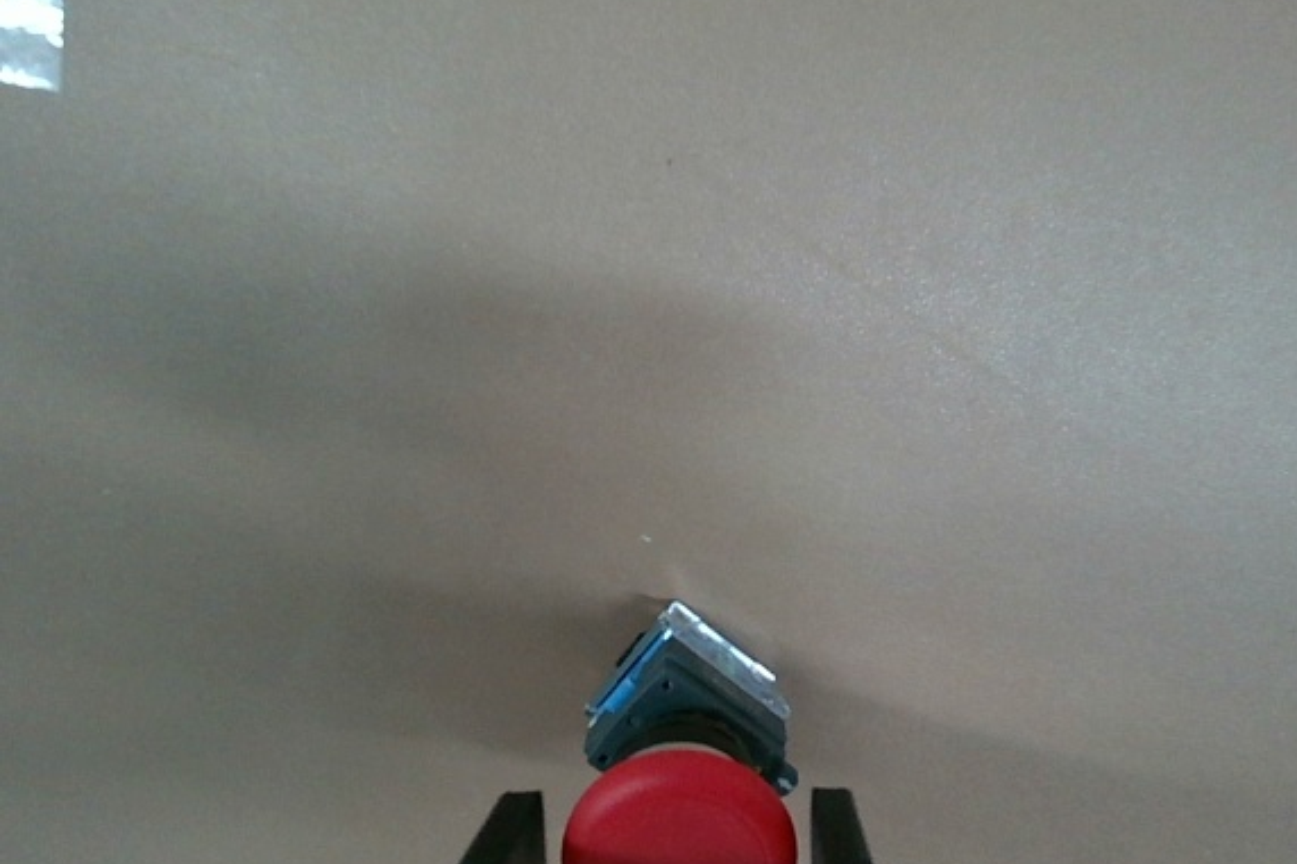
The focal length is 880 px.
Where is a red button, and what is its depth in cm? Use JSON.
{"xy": [676, 842], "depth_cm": 13.9}
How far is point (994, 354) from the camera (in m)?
0.199
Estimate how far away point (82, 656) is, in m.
0.207
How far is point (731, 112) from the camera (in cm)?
18.6
